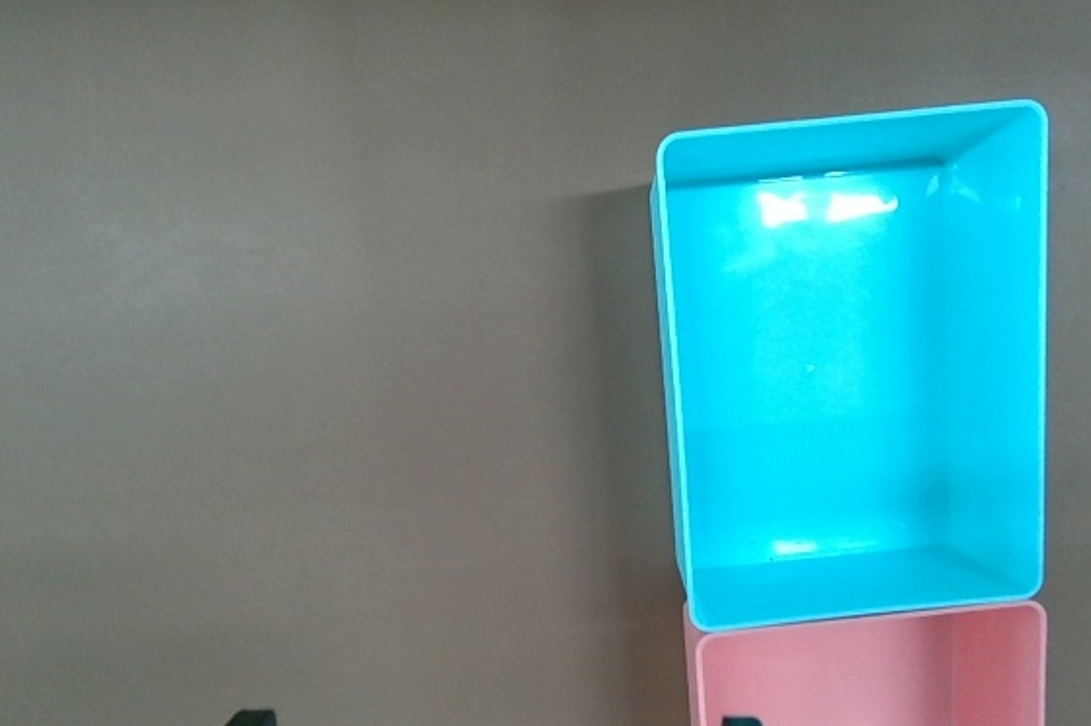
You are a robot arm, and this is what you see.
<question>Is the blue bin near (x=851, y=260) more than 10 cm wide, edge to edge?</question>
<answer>Yes.</answer>
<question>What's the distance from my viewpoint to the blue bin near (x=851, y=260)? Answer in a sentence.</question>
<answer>It's roughly 56.7 cm from the lens.</answer>
